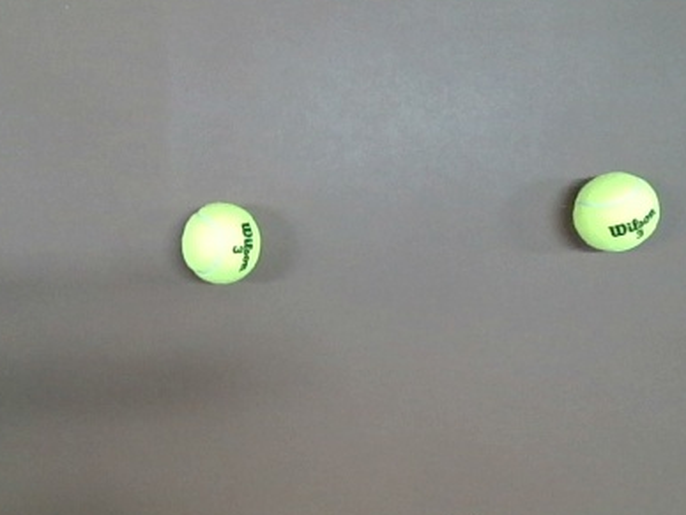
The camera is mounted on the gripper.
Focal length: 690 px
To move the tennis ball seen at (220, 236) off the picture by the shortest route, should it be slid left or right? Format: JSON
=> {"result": "left"}
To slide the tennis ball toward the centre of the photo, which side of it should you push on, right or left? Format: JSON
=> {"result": "left"}
